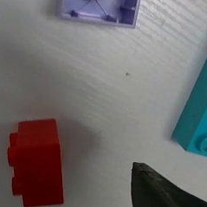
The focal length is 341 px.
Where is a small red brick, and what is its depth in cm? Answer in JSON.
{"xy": [35, 161], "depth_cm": 15.1}
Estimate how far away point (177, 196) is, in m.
0.10
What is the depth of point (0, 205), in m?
0.19
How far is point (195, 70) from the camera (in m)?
0.17
